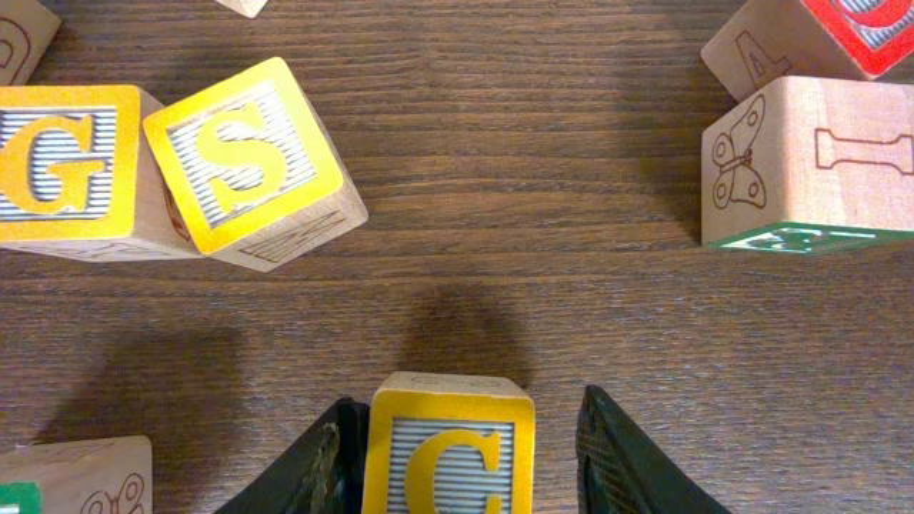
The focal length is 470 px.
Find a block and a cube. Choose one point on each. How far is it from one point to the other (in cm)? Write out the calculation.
Block: at (452, 426), depth ≈ 8.2 cm
Cube: at (807, 152), depth ≈ 9.1 cm
Difference across the image ≈ 8.7 cm
Depth difference = 9.1 - 8.2 = 0.9 cm
Straight-line distance = √(difference across the image² + depth difference²) = √(8.7² + 0.9²) = 8.7 cm
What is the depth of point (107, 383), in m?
0.112
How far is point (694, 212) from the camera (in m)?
0.121
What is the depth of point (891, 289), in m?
0.119
